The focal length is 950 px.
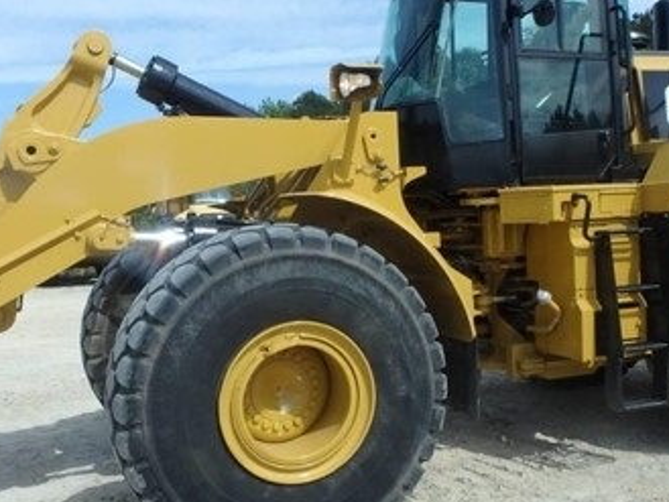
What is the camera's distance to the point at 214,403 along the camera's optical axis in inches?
141

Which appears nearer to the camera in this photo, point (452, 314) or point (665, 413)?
point (452, 314)

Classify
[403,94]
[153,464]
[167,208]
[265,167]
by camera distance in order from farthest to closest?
[167,208] > [403,94] > [265,167] > [153,464]

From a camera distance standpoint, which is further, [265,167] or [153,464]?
[265,167]

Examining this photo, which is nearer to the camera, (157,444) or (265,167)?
(157,444)

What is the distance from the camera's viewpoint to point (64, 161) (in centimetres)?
406

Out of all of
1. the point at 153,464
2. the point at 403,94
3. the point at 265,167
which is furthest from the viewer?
the point at 403,94

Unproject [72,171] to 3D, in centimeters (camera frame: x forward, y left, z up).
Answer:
(407, 110, 33)

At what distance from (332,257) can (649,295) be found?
1.98 metres

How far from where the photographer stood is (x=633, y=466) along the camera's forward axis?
4.66 metres

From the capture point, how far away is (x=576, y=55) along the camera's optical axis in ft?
16.5

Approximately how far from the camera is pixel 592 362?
470cm

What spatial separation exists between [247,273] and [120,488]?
1.54m

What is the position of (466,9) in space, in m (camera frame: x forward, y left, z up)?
(4.83, -0.67, 1.23)

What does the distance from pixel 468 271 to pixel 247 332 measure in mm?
1915

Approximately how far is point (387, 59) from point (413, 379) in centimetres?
220

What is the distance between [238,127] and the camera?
13.9 ft

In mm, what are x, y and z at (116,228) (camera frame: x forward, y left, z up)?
(4118, 928, 95)

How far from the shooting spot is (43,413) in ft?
21.2

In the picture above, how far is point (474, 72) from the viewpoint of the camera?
487 centimetres

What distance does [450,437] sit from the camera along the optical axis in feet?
17.4

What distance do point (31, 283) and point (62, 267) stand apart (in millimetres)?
142

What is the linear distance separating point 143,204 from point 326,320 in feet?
3.21
